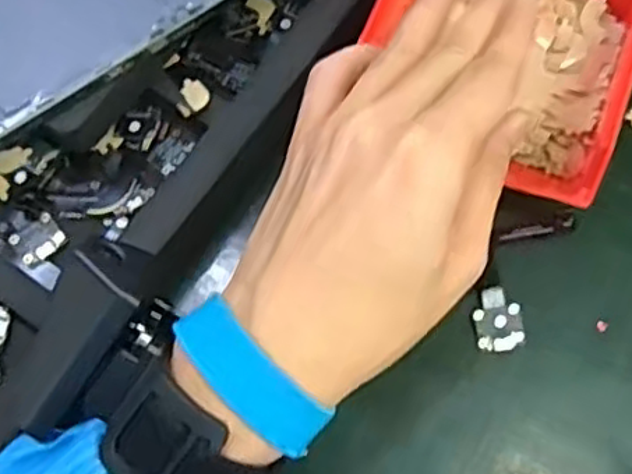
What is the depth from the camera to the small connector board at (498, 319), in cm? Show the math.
Opposite edges: (498, 285), (498, 354)
Actual span across the view ≈ 3.2 cm
Span in pixels = 354 − 285 = 69 px
Focal length ≈ 810 px
Depth = focal length × actual span / span in pixels = 810 × 3.2 / 69 = 37.6 cm
